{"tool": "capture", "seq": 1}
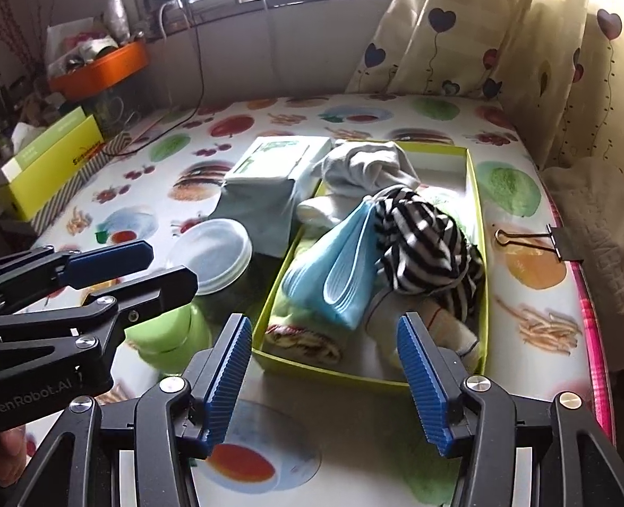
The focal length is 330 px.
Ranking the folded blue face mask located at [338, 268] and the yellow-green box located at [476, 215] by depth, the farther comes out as the yellow-green box.
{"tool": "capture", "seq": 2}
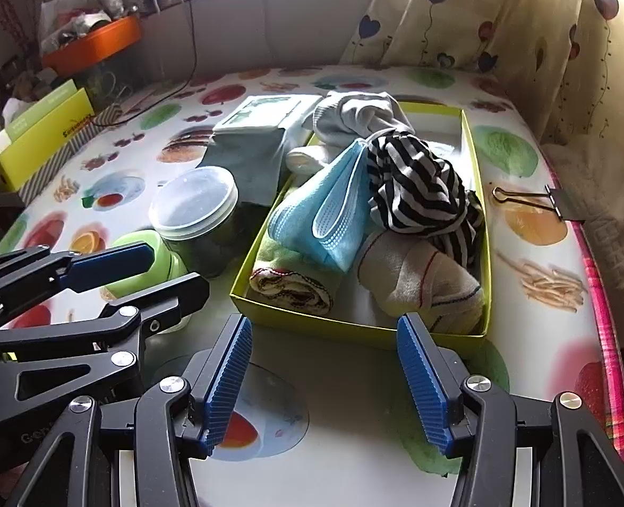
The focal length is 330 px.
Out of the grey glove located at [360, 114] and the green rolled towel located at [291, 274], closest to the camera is the green rolled towel.
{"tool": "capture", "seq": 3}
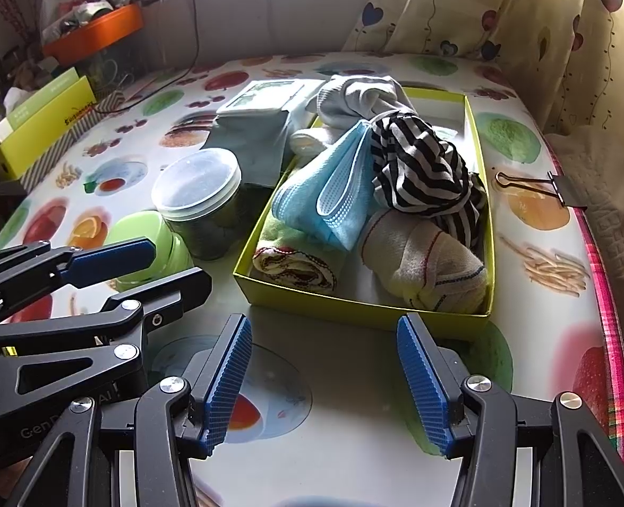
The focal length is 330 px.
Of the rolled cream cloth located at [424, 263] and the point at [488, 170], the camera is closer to the rolled cream cloth located at [424, 263].
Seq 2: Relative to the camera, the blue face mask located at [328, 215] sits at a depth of 19 centimeters.
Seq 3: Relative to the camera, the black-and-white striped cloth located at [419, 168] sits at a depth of 16 centimeters.
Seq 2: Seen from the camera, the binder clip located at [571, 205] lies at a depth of 24 centimeters.
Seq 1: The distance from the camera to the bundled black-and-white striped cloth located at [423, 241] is 18 centimeters.
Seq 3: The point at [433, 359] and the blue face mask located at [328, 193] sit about 12 centimeters from each other.
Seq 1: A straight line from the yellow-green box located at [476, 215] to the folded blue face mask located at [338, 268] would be 15 centimeters long.
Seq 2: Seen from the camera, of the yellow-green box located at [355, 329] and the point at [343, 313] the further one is the point at [343, 313].
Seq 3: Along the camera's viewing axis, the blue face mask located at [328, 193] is 19 centimeters out.
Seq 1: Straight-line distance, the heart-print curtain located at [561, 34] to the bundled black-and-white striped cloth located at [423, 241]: 55 centimeters.
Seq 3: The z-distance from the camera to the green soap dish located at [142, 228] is 19 centimeters.
